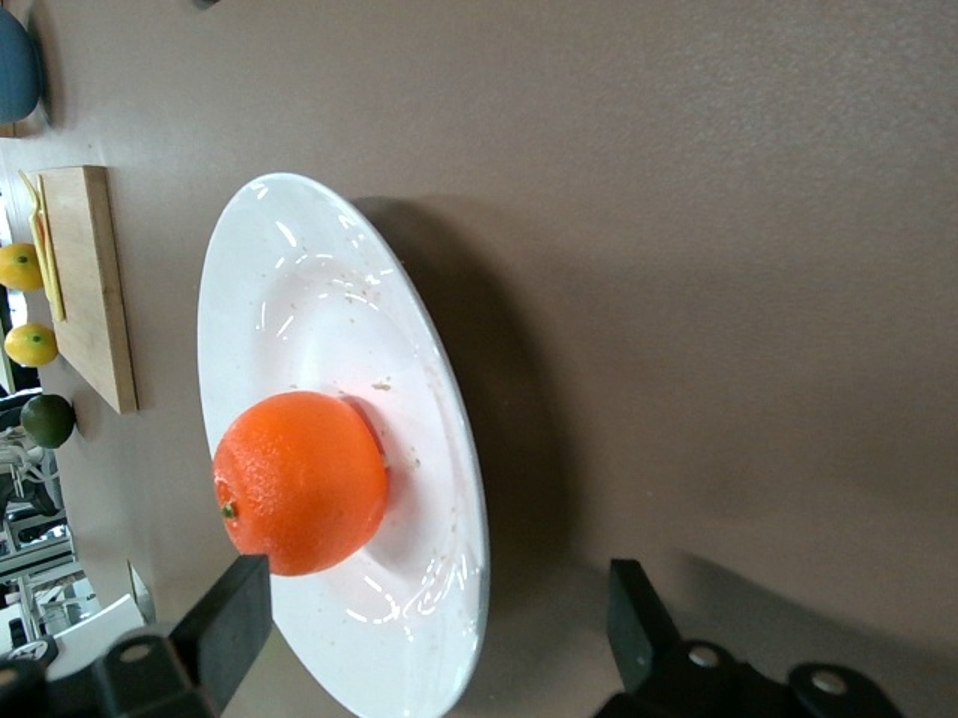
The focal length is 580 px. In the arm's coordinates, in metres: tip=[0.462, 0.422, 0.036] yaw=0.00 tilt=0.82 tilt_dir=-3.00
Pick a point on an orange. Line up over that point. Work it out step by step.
Orange: pixel (301, 485)
Where the gripper would land: (470, 558)
Offset right in the image ≈ -0.072 m
Offset up in the image ≈ 0.005 m
Image right, in the arm's axes = (cos(yaw), sin(yaw)) = (cos(0.00), sin(0.00)) = (1.000, 0.000)
Image up, in the arm's axes = (-sin(yaw), cos(yaw)) = (0.000, 1.000)
Move = offset right × image right + offset up × image up = -0.072 × (1.000, 0.000) + 0.005 × (0.000, 1.000) = (-0.072, 0.005) m
Target = tip + move = (0.462, 0.422) + (-0.072, 0.005) = (0.390, 0.427) m
Distance to move = √((-0.072)² + 0.005²) = 0.072 m
Lined up before moving (within 0.02 m)? 0.072 ≥ 0.02, so no
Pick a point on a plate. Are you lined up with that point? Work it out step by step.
Plate: pixel (310, 305)
Where the gripper would land: (470, 558)
Offset right in the image ≈ -0.123 m
Offset up in the image ≈ 0.063 m
Image right, in the arm's axes = (cos(yaw), sin(yaw)) = (cos(0.00), sin(0.00)) = (1.000, 0.000)
Image up, in the arm's axes = (-sin(yaw), cos(yaw)) = (0.000, 1.000)
Move = offset right × image right + offset up × image up = -0.123 × (1.000, 0.000) + 0.063 × (0.000, 1.000) = (-0.123, 0.063) m
Target = tip + move = (0.462, 0.422) + (-0.123, 0.063) = (0.339, 0.485) m
Distance to move = √((-0.123)² + 0.063²) = 0.138 m
Lined up (within 0.02 m)? 0.138 ≥ 0.02, so no
